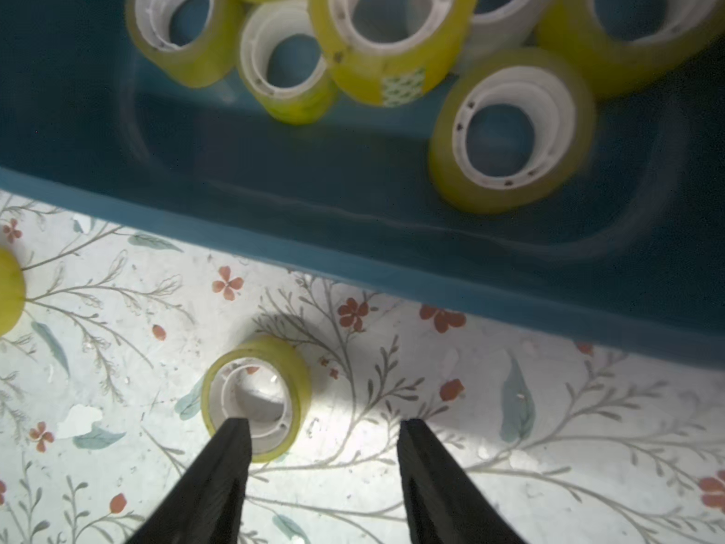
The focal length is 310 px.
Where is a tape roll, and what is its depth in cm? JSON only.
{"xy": [525, 77], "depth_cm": 9.9}
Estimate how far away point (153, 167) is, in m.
0.141
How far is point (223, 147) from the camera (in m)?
0.138
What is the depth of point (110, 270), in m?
0.155
